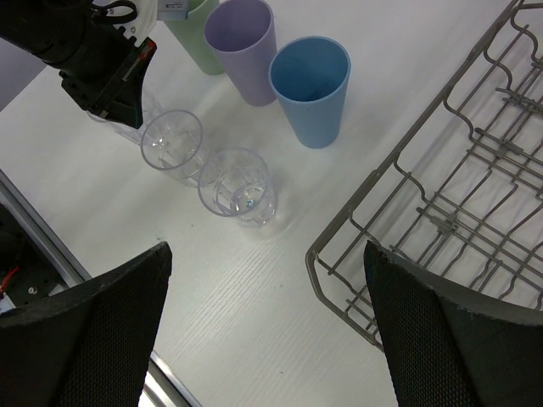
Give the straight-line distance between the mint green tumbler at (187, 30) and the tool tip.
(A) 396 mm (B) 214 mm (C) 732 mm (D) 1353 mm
A
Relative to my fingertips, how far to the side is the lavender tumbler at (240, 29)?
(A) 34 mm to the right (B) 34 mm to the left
B
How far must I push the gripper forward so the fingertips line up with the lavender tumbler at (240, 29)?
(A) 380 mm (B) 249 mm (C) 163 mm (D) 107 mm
A
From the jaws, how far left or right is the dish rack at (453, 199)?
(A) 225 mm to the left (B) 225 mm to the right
B
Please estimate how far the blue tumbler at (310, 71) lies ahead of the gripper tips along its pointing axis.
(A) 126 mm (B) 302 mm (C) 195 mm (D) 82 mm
B
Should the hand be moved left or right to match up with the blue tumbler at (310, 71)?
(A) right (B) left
A
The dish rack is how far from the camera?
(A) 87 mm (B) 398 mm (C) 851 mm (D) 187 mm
B
